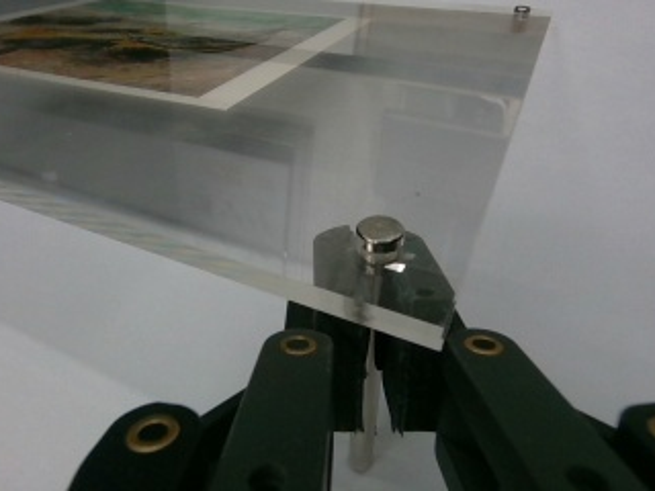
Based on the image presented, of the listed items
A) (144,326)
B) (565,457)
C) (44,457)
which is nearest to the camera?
(565,457)

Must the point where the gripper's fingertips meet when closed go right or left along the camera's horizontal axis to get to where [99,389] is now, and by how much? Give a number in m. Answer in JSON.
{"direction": "left", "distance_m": 0.076}

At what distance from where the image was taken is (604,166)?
0.168 metres

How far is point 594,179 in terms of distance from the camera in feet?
0.539

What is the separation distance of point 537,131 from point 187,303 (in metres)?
0.154

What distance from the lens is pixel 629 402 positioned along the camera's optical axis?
0.374 ft

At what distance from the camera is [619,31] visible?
0.226m

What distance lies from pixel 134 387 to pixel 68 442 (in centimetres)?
2.1

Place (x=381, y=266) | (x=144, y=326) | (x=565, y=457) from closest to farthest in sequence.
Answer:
(x=565, y=457) < (x=381, y=266) < (x=144, y=326)

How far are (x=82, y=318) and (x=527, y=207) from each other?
6.26 inches

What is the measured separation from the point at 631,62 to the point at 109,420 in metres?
0.260

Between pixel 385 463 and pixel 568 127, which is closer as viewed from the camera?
pixel 385 463

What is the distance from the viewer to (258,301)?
146 mm

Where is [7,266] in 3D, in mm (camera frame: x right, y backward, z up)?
(-122, -167, -8)

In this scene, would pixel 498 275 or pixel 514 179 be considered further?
pixel 514 179

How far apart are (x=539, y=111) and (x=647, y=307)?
99mm

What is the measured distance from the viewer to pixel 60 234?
17.6 cm

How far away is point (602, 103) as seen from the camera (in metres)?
0.191

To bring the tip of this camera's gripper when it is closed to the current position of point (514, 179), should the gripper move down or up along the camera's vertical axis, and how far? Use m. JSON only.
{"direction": "up", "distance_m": 0.034}

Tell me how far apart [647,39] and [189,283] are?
0.799ft

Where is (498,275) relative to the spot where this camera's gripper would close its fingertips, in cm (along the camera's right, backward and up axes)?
(4.7, -3.0, -0.1)

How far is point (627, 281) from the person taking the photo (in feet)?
0.447

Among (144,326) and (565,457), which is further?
(144,326)

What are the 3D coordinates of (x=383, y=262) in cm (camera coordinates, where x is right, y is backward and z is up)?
(1.1, -8.4, -0.3)

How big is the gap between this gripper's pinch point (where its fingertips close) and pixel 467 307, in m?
0.043

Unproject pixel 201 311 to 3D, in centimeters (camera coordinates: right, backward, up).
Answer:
(-4.1, -14.6, -2.2)

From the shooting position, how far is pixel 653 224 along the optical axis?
149 mm
